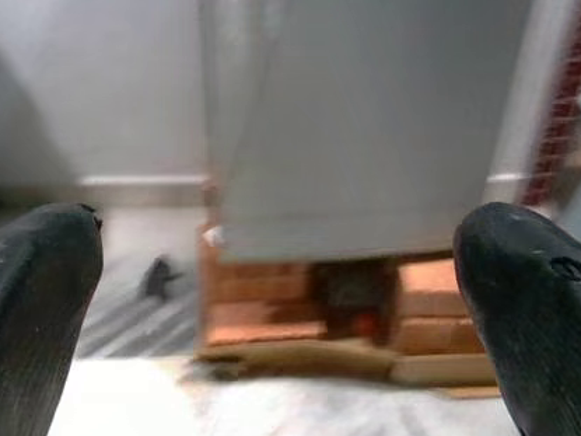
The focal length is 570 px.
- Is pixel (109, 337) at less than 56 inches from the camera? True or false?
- true
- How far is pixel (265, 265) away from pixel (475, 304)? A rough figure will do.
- 36 inches
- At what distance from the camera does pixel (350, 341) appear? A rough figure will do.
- 41 inches
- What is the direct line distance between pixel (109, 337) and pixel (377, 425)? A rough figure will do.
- 20 inches
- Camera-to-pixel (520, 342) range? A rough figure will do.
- 3 inches
